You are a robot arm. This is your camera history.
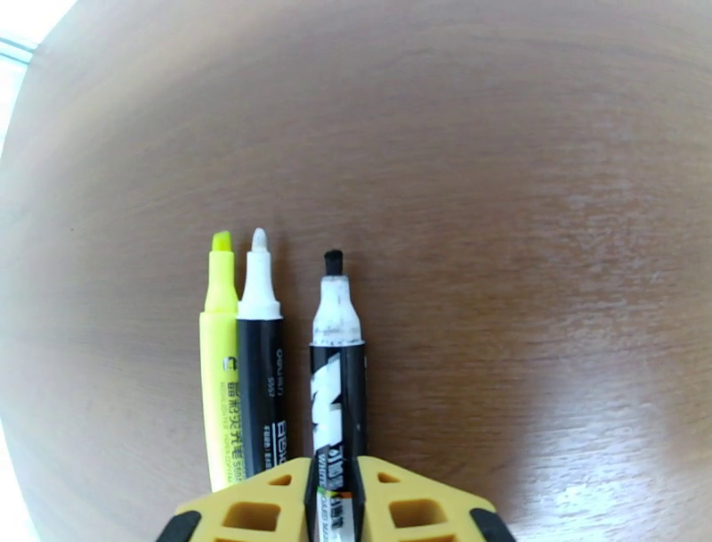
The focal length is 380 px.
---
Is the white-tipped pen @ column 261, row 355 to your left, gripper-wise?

Yes

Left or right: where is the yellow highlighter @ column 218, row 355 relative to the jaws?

Left

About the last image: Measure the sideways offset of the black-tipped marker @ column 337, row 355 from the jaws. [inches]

0.1 in left

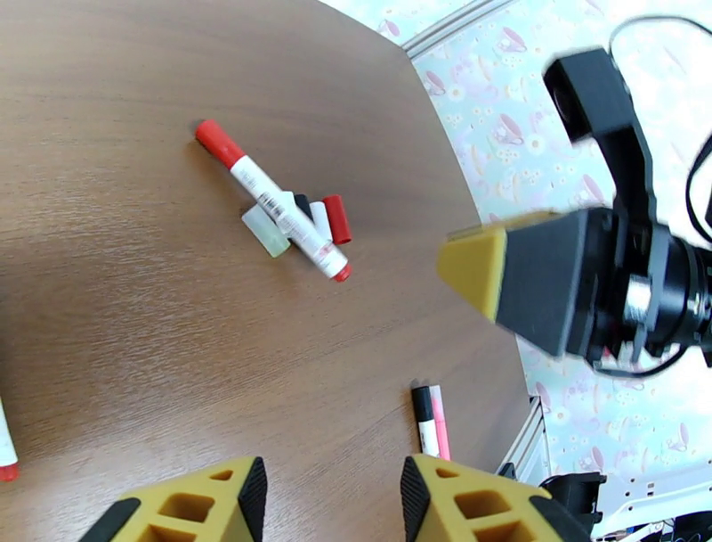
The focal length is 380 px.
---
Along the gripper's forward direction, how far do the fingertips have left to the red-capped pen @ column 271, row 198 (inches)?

7.0 in

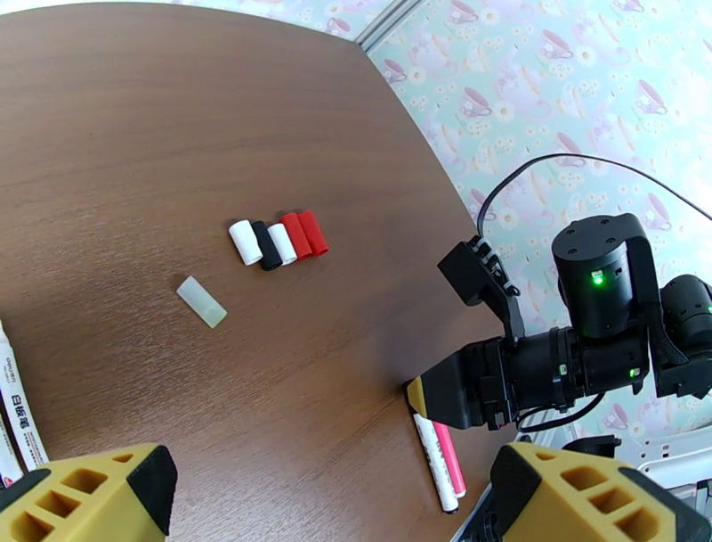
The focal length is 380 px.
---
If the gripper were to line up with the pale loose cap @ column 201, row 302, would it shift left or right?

Left

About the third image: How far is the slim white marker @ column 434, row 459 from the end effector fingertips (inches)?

10.2 in

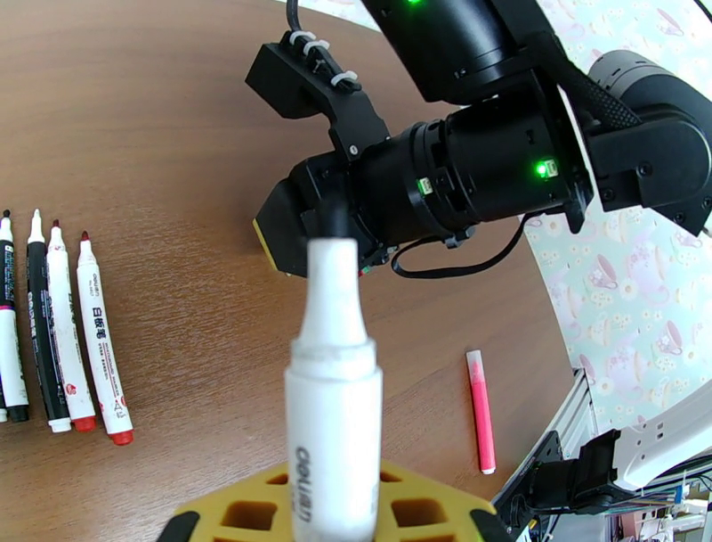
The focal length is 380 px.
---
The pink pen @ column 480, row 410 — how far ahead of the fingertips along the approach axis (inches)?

7.4 in

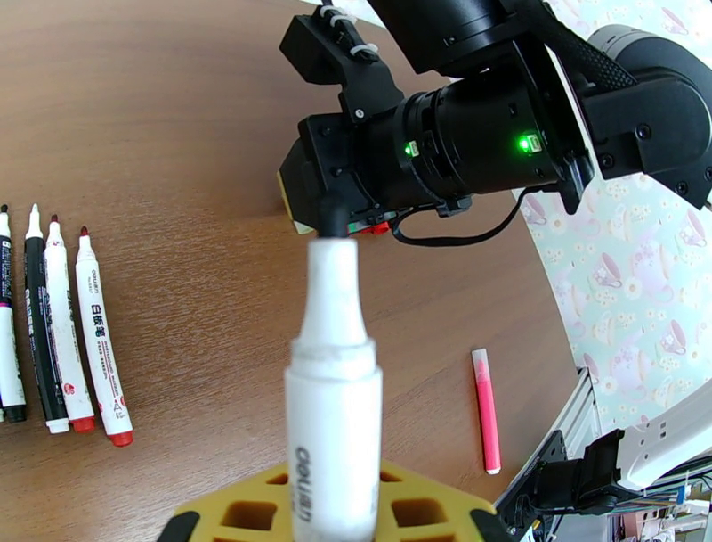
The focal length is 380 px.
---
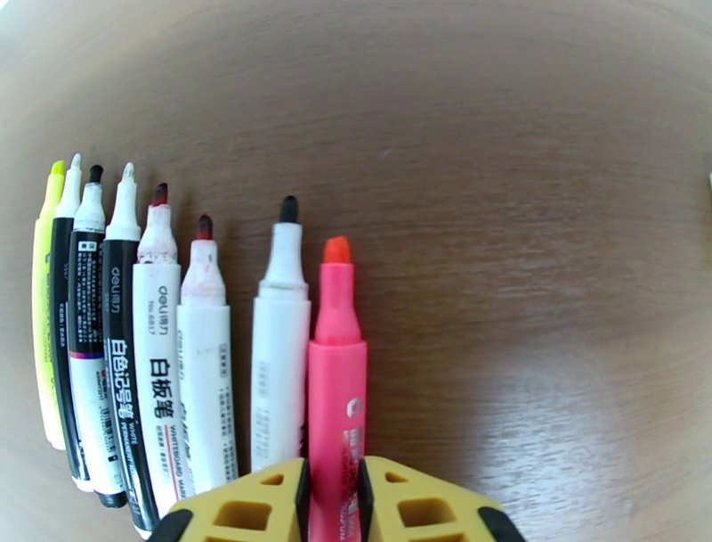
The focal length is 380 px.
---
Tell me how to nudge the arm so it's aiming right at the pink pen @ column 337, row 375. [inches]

0.1 in left, 1.1 in up

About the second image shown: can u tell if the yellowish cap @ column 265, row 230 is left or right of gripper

Left

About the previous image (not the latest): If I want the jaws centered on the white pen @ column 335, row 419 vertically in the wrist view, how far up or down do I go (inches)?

1.8 in up

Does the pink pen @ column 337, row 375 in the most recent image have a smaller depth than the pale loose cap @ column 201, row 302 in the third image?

Yes

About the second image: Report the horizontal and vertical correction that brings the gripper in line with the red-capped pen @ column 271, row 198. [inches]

1.8 in left, 0.9 in up

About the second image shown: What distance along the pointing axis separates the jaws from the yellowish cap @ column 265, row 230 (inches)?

7.0 in

